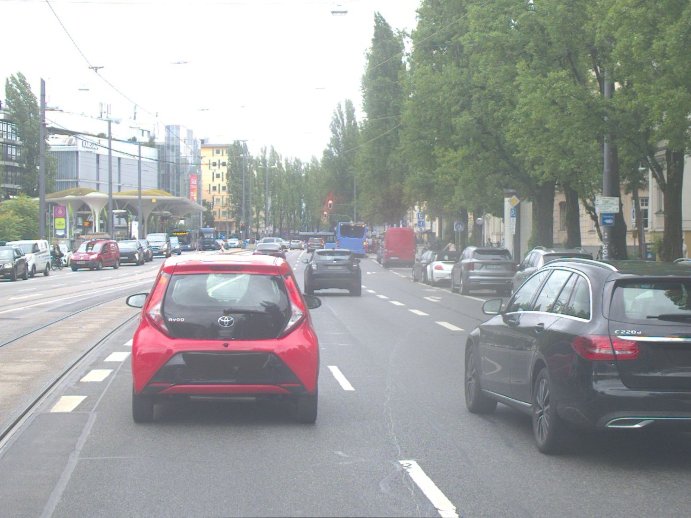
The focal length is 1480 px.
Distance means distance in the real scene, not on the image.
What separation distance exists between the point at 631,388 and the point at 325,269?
37200 millimetres

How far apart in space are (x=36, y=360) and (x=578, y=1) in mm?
31084

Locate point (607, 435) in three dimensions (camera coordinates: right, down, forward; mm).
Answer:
(1751, 1169, 9912)

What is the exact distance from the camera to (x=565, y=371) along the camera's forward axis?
1058 centimetres

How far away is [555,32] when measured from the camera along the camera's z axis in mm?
53477

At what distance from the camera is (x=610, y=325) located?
32.6 feet

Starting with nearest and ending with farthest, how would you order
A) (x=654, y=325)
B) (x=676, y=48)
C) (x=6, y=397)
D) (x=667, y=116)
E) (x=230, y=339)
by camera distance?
(x=654, y=325), (x=230, y=339), (x=6, y=397), (x=676, y=48), (x=667, y=116)

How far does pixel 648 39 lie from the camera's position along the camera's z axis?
36794 mm

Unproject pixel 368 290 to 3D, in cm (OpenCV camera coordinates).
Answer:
(73, 99, 4742)

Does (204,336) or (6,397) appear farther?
(6,397)

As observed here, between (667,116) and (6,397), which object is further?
(667,116)

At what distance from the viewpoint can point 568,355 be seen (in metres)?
9.92

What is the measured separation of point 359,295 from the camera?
47.7 m

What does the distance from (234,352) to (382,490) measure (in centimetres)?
284

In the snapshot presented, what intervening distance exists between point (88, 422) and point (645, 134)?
35.6 m

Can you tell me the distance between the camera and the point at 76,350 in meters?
21.4

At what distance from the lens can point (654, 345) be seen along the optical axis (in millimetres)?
9839

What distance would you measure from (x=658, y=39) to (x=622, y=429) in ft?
97.9

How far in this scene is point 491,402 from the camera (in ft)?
43.8

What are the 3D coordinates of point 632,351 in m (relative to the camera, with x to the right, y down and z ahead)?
(1.92, 0.62, 9.91)

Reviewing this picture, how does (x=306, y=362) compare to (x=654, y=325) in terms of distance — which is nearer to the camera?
(x=654, y=325)

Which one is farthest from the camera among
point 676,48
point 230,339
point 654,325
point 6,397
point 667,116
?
point 667,116

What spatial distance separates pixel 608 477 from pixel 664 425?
2.17 feet
